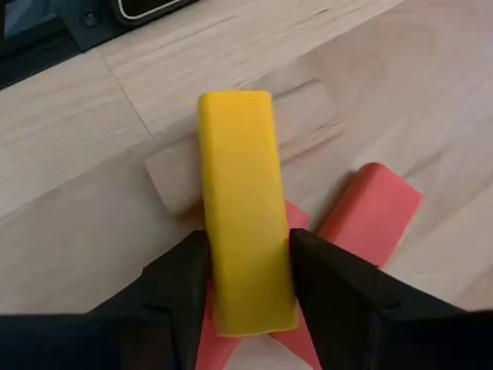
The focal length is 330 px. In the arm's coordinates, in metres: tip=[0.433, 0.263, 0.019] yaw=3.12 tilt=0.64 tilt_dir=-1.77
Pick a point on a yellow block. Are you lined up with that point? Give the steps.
Yellow block: at (240, 216)
Spot straight below the gripper: (248, 242)
Offset right in the picture ≈ -0.005 m
Offset up in the picture ≈ 0.006 m
Picture right, in the arm's axes = (cos(yaw), sin(yaw)) = (cos(3.12), sin(3.12)) = (-1.000, 0.022)
Picture up, in the arm's axes = (-sin(yaw), cos(yaw)) = (-0.022, -1.000)
Move = offset right × picture right + offset up × picture up = -0.005 × (-1.000, 0.022) + 0.006 × (-0.022, -1.000) = (0.005, -0.006) m
New position = tip + move = (0.433, 0.263) + (0.005, -0.006) = (0.438, 0.257) m
Distance to move = √(0.005² + (-0.006)²) = 0.008 m
Lined up (within 0.02 m)? 0.008 < 0.02, so yes
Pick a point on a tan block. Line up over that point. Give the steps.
Tan block: at (179, 170)
Spot straight below the gripper: (248, 242)
Offset right in the picture ≈ -0.024 m
Offset up in the picture ≈ 0.023 m
Picture right, in the arm's axes = (cos(yaw), sin(yaw)) = (cos(3.12), sin(3.12)) = (-1.000, 0.022)
Picture up, in the arm's axes = (-sin(yaw), cos(yaw)) = (-0.022, -1.000)
Move = offset right × picture right + offset up × picture up = -0.024 × (-1.000, 0.022) + 0.023 × (-0.022, -1.000) = (0.023, -0.024) m
New position = tip + move = (0.433, 0.263) + (0.023, -0.024) = (0.456, 0.239) m
Distance to move = √(0.023² + (-0.024)²) = 0.033 m
Lined up before moving (within 0.02 m)? 0.033 ≥ 0.02, so no
